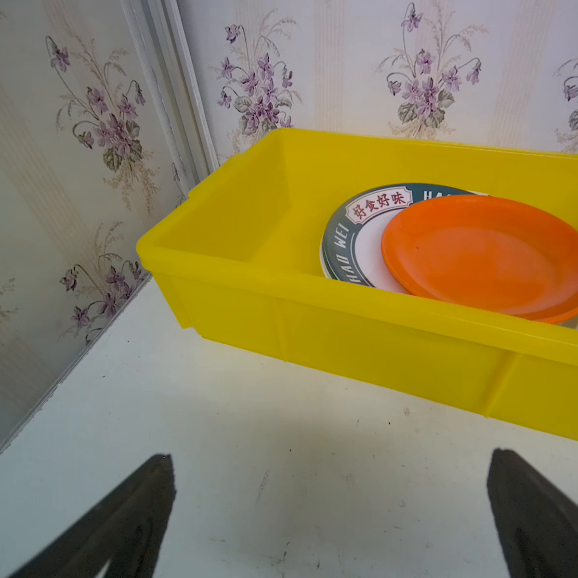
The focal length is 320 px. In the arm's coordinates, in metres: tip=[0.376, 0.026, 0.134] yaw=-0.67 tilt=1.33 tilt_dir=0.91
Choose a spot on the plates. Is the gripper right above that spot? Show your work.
Plates: at (370, 253)
Going straight down, the gripper lands at: (343, 574)
Gap right in the image ~ 0.031 m
Gap up in the image ~ 0.186 m
Image right, in the arm's axes = (cos(yaw), sin(yaw)) = (cos(-0.67), sin(-0.67)) = (0.784, -0.621)
Image up, in the arm's axes = (-sin(yaw), cos(yaw)) = (0.621, 0.784)
Move = gap right * image right + gap up * image up = 0.031 * (0.784, -0.621) + 0.186 * (0.621, 0.784) = (0.140, 0.127) m
Target = tip + move = (0.376, 0.026) + (0.140, 0.127) = (0.516, 0.153) m
Length of the move = sqrt(0.140**2 + 0.127**2) = 0.189 m
Lined up (within 0.02 m)? 0.189 >= 0.02, so no
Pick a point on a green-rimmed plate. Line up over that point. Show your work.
Green-rimmed plate: at (340, 240)
Going straight down, the gripper lands at: (343, 574)
Gap right in the image ~ 0.007 m
Gap up in the image ~ 0.191 m
Image right, in the arm's axes = (cos(yaw), sin(yaw)) = (cos(-0.67), sin(-0.67)) = (0.784, -0.621)
Image up, in the arm's axes = (-sin(yaw), cos(yaw)) = (0.621, 0.784)
Move = gap right * image right + gap up * image up = 0.007 * (0.784, -0.621) + 0.191 * (0.621, 0.784) = (0.124, 0.145) m
Target = tip + move = (0.376, 0.026) + (0.124, 0.145) = (0.500, 0.171) m
Length of the move = sqrt(0.124**2 + 0.145**2) = 0.191 m
Lined up already (within 0.02 m)? 0.191 >= 0.02, so no
